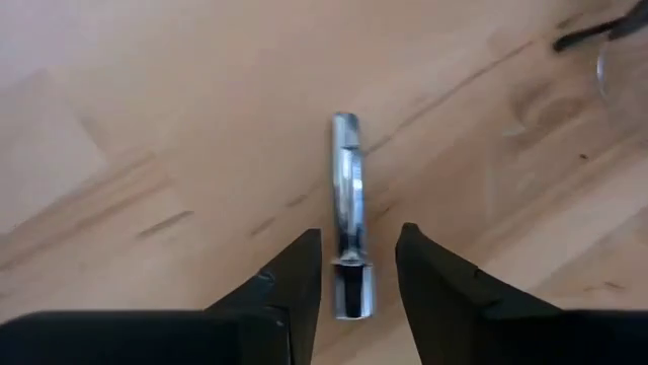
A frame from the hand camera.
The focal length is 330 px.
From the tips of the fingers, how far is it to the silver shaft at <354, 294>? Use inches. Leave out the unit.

0.7

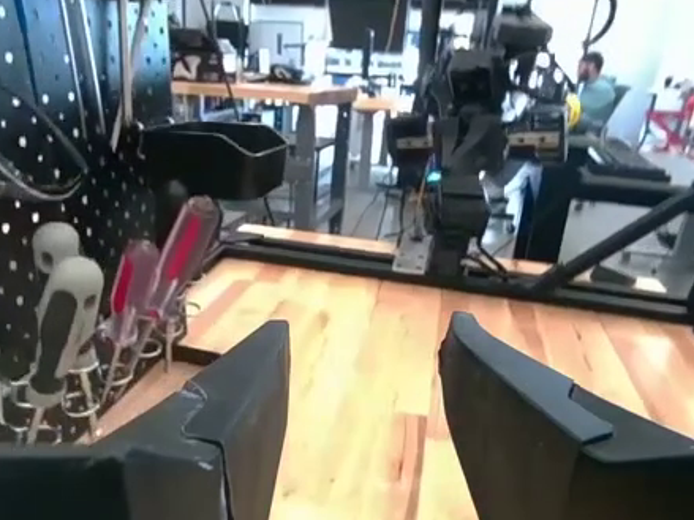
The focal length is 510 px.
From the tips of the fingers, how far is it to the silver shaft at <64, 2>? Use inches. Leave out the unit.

13.8

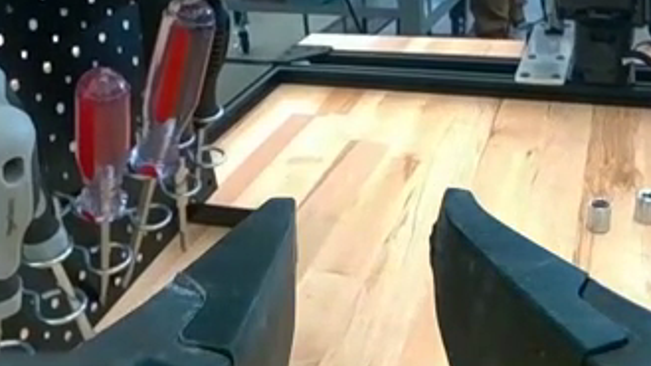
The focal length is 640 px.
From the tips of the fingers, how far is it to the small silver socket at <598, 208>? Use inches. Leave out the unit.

16.1

